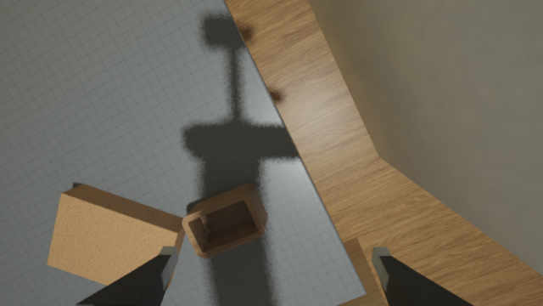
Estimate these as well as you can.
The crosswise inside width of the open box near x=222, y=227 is 1.9 inches.
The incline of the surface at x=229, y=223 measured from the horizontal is 0°.
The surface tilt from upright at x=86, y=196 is 1°.
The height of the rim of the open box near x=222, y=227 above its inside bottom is 1.7 inches.
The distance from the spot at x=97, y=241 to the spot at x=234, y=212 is 7.9 inches.
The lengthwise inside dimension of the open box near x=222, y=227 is 3.4 inches.
